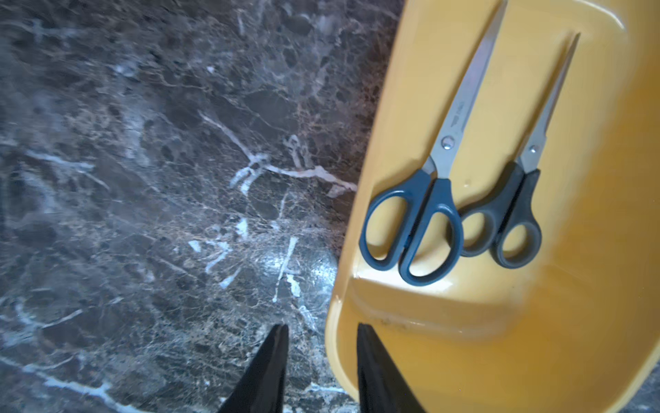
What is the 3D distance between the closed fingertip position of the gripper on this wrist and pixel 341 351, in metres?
0.031

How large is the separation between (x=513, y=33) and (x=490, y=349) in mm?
201

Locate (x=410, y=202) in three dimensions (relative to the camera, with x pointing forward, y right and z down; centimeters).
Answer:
(15.8, 6.0, -0.2)

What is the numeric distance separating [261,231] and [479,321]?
0.181 metres

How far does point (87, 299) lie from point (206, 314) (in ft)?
0.326

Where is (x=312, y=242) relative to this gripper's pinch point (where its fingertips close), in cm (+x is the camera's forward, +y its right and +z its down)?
(7.8, -0.8, -2.4)

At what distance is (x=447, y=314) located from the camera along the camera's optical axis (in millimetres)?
180

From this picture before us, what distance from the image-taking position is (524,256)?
0.544 ft

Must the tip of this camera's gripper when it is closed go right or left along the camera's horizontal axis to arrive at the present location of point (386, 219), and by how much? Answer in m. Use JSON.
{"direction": "right", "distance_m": 0.046}

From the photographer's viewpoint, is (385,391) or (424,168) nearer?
(385,391)

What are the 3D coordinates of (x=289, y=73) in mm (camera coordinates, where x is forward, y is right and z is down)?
(149, -21, -79)

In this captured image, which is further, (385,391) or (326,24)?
(326,24)

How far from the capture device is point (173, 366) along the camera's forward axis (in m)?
0.202

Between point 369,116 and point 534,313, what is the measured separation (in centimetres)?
18.0

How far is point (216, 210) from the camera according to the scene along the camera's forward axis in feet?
0.558

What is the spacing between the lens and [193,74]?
0.150m

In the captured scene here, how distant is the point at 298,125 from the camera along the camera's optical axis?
155 mm

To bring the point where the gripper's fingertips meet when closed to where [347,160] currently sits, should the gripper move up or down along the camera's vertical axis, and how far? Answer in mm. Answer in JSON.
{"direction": "up", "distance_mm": 79}

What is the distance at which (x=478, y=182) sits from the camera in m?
0.159

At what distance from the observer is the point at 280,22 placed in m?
0.142

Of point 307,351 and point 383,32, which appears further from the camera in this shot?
point 307,351

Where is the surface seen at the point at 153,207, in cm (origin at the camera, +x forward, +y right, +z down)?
(17.1, -12.5, 0.1)

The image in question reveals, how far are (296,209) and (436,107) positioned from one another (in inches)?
4.46

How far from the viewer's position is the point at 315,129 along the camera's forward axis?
0.512 feet

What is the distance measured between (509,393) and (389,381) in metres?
0.150
